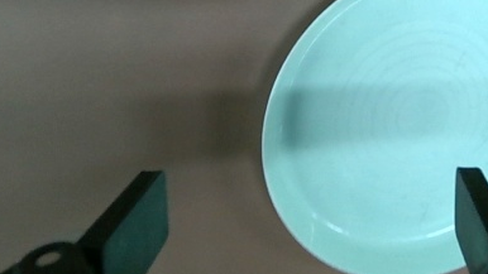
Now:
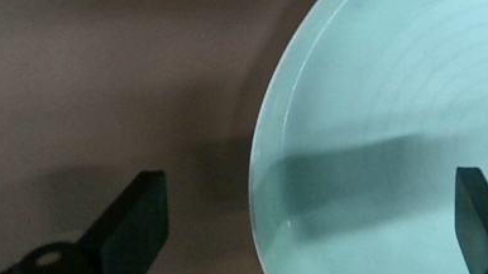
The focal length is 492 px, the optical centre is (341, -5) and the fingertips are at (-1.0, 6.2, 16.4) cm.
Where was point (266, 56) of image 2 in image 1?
[280, 49]
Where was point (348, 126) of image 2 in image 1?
[327, 99]
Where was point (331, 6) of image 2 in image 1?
[325, 22]
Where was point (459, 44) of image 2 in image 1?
[405, 54]
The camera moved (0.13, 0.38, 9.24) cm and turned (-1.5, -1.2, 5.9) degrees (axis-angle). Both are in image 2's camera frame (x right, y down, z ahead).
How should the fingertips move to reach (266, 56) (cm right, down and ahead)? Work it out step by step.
Match in image 1: (280, 49)
Lens distortion: small
With the camera's turn undone = (280, 49) rotated by (1.5, 1.2, -5.9) degrees = (296, 41)
Disparity in x = 296 - 266 = 30 px
Pixels from centre = 296 - 341 = -45 px
Depth = (focal length * move right - pixels from centre * move ahead) / disparity = (492 * 0.13 - (-45) * 9.24) / 30 = (63.96 - (-415.8)) / 30 = 479.76 / 30 = 16.0 cm
Right of the camera = (x - centre x) * depth / focal length = (266 - 341) * 16.0 / 492 = -2.4 cm
Down from the camera = (y - centre y) * depth / focal length = (56 - (-5)) * 16.0 / 492 = 2.0 cm
From the fingertips = (right, down, depth) - fingertips = (-2.4, 2.0, 16.0) - (-1.0, 6.2, 16.4) = (-1.4, -4.2, -0.4) cm
If I closed now, would that point be between the fingertips? no
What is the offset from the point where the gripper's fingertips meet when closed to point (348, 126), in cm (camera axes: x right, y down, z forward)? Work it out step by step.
Match in image 1: (327, 99)
Lens distortion: small
With the camera's turn undone = (327, 99) rotated by (1.5, 1.2, -5.9) degrees = (347, 86)
Disparity in y = 86 - 126 = -40 px
Pixels from centre = 86 - (-5) = 91 px
Depth = (focal length * move down - pixels from centre * move ahead) / disparity = (492 * 0.38 - 91 * 9.24) / (-40) = (186.96 - 840.84) / (-40) = -653.88 / (-40) = 16.3 cm
Right of the camera = (x - centre x) * depth / focal length = (348 - 341) * 16.3 / 492 = 0.2 cm
Down from the camera = (y - centre y) * depth / focal length = (126 - (-5)) * 16.3 / 492 = 4.3 cm
From the fingertips = (right, down, depth) - fingertips = (0.2, 4.3, 16.3) - (-1.0, 6.2, 16.4) = (1.2, -1.9, -0.1) cm
If I closed now, would that point be between the fingertips? maybe
